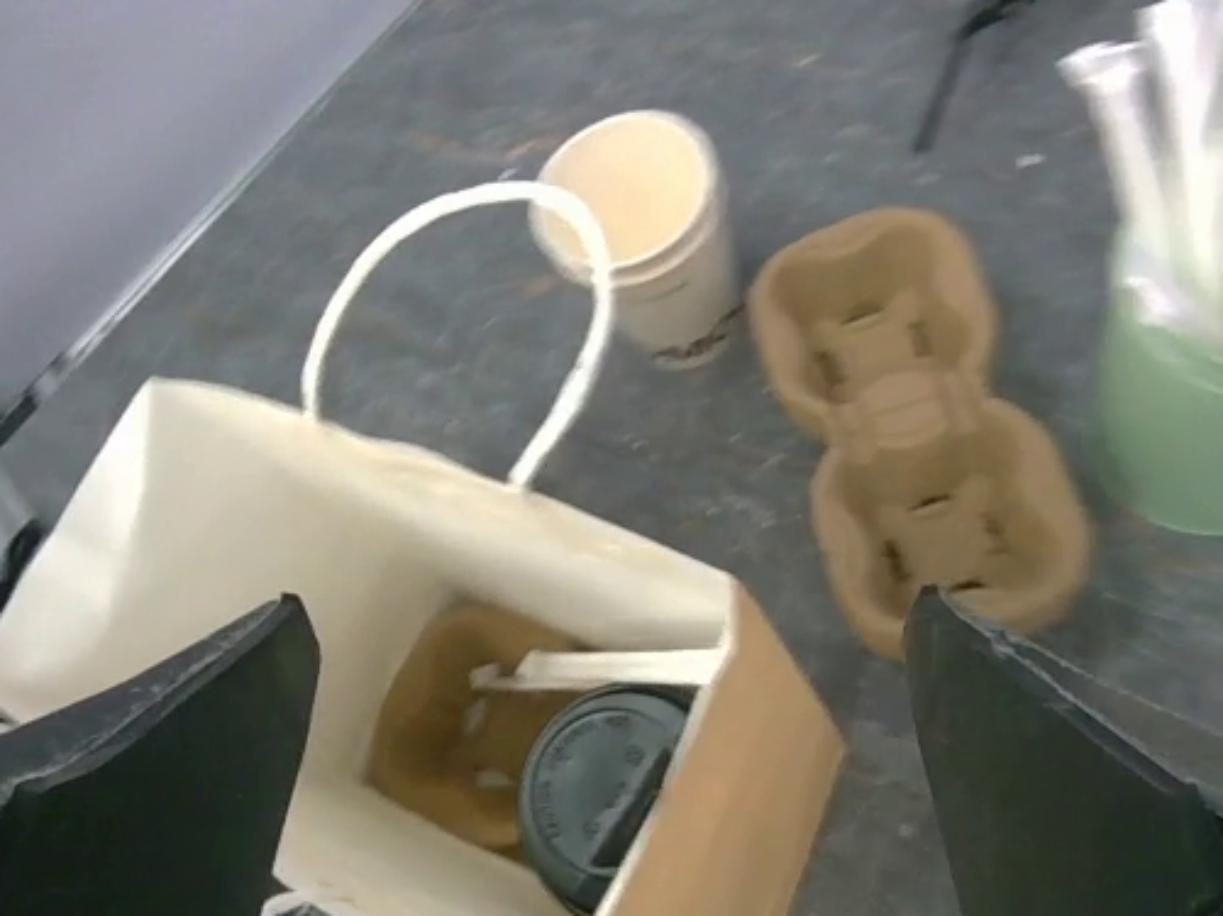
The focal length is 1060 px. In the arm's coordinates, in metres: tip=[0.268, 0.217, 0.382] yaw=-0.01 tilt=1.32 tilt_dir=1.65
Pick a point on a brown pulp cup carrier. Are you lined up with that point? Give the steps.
Brown pulp cup carrier: at (945, 499)
Spot straight below the gripper: (880, 860)
Error right in the image ~ 0.048 m
Error up in the image ~ 0.155 m
Image right, in the arm's axes = (cos(yaw), sin(yaw)) = (cos(-0.01), sin(-0.01)) = (1.000, -0.010)
Image up, in the arm's axes = (-sin(yaw), cos(yaw)) = (0.010, 1.000)
Move = error right * image right + error up * image up = 0.048 * (1.000, -0.010) + 0.155 * (0.010, 1.000) = (0.050, 0.155) m
Goal = tip + move = (0.268, 0.217) + (0.050, 0.155) = (0.318, 0.372) m
Length of the move = sqrt(0.050**2 + 0.155**2) = 0.163 m
Lined up (within 0.02 m)? 0.163 >= 0.02, so no
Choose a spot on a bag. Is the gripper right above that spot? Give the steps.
Bag: at (240, 504)
Spot straight below the gripper: (880, 860)
Error right in the image ~ -0.198 m
Error up in the image ~ 0.111 m
Image right, in the arm's axes = (cos(yaw), sin(yaw)) = (cos(-0.01), sin(-0.01)) = (1.000, -0.010)
Image up, in the arm's axes = (-sin(yaw), cos(yaw)) = (0.010, 1.000)
Move = error right * image right + error up * image up = -0.198 * (1.000, -0.010) + 0.111 * (0.010, 1.000) = (-0.197, 0.113) m
Goal = tip + move = (0.268, 0.217) + (-0.197, 0.113) = (0.071, 0.330) m
Length of the move = sqrt((-0.197)**2 + 0.113**2) = 0.227 m
Lined up (within 0.02 m)? 0.227 >= 0.02, so no
